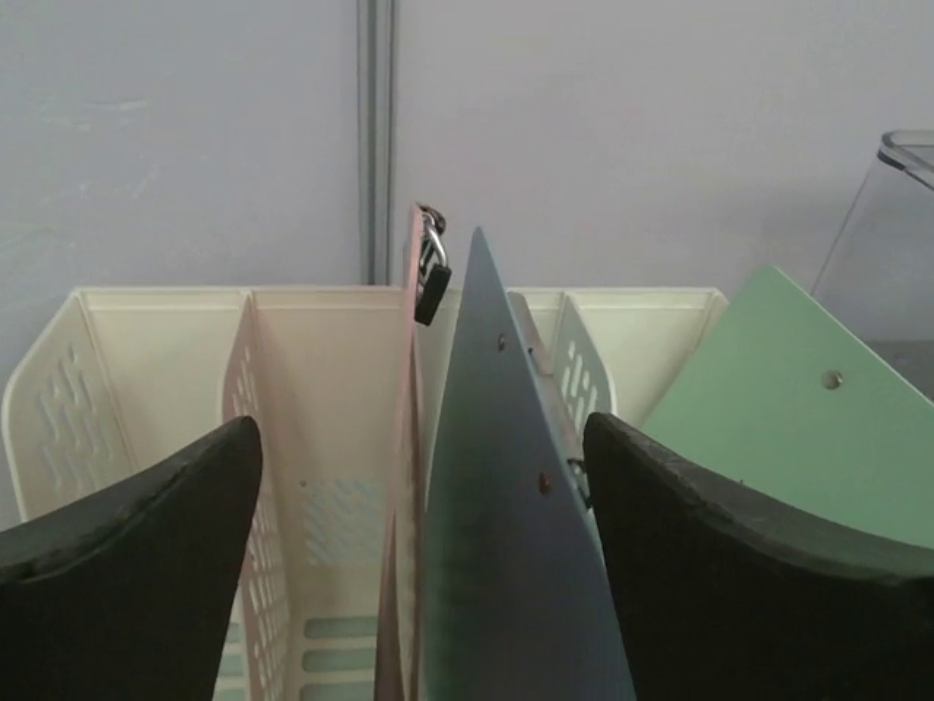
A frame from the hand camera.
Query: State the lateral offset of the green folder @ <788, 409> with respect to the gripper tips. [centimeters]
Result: Right by 15.4 centimeters
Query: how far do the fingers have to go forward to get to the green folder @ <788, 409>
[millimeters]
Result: 66 millimeters
